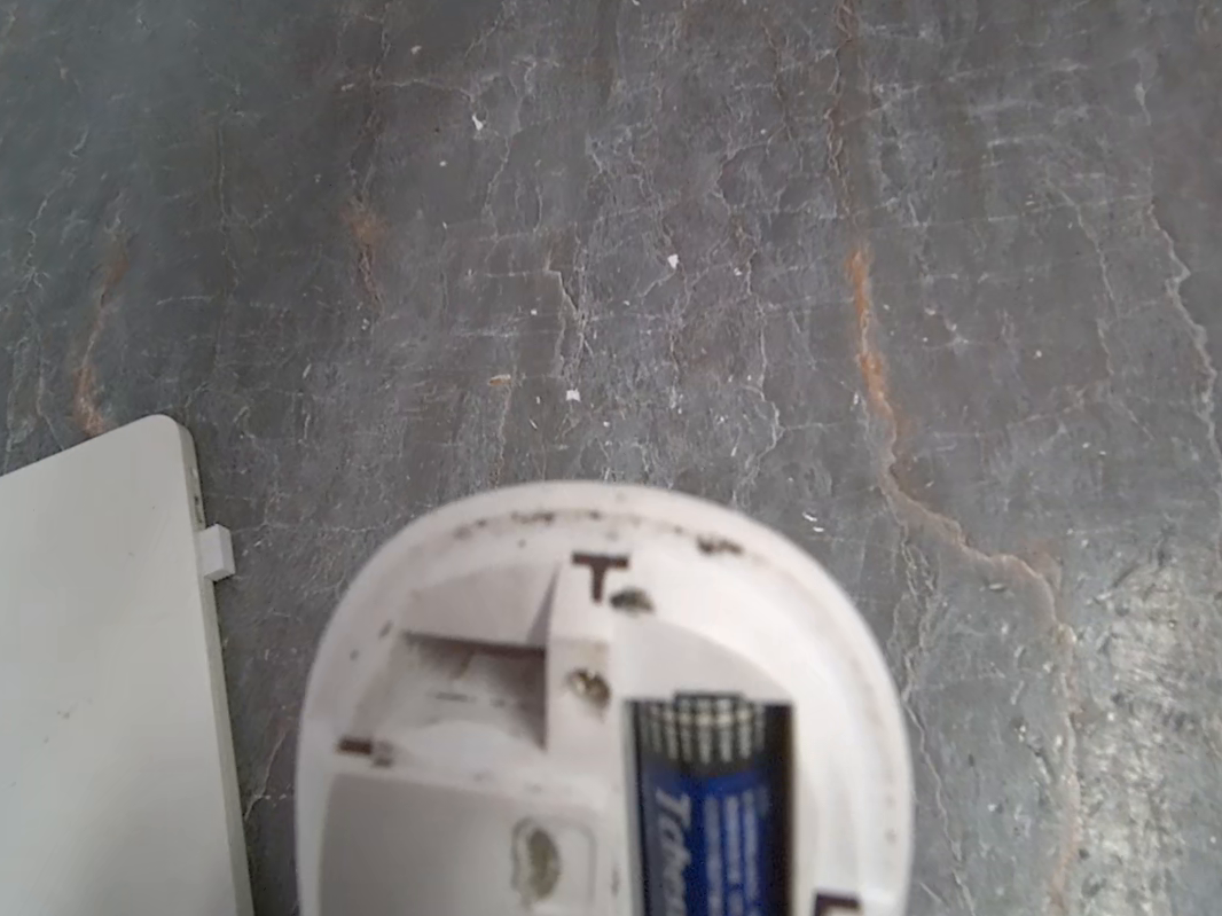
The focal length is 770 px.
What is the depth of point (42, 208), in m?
0.308
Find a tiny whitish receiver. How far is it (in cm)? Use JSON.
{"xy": [213, 553], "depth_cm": 23.1}
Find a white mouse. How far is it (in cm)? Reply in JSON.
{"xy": [603, 785], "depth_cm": 6.7}
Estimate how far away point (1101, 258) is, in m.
0.218
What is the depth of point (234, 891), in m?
0.195
